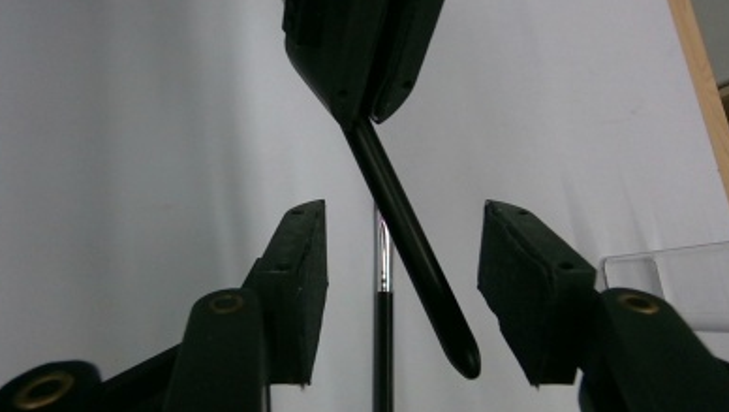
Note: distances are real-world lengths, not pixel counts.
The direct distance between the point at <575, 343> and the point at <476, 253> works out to 6.0 inches.
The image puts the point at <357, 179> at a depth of 8.1 inches.
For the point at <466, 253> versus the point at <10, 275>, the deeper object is the point at <466, 253>.
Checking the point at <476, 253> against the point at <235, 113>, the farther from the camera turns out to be the point at <476, 253>.
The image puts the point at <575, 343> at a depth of 2.8 inches.
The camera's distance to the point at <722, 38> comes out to 46.0 inches.
